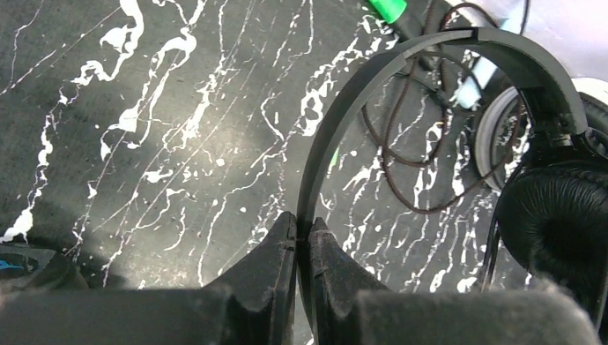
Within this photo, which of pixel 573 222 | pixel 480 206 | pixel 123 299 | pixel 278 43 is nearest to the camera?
pixel 123 299

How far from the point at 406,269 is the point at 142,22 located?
368mm

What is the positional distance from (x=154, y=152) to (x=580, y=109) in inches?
11.17

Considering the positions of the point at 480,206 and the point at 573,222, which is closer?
the point at 573,222

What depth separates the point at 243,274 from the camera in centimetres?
8.8

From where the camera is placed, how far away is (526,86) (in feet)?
0.53

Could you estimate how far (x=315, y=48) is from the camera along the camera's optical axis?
35.8 cm

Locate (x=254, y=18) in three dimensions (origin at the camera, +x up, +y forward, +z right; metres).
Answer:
(0.132, 0.331, -0.043)

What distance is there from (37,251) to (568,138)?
1.052ft

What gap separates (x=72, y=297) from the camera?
3.4 cm

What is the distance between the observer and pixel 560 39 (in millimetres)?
451

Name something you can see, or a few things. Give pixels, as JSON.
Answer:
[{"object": "all-black headphones", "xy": [418, 44]}]

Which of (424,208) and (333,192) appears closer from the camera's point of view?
(333,192)

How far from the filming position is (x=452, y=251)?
18.60 inches

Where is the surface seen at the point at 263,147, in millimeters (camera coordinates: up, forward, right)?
(23, 351, -37)

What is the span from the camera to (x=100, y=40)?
0.28m

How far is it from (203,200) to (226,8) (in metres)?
0.16

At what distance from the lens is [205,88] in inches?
12.69
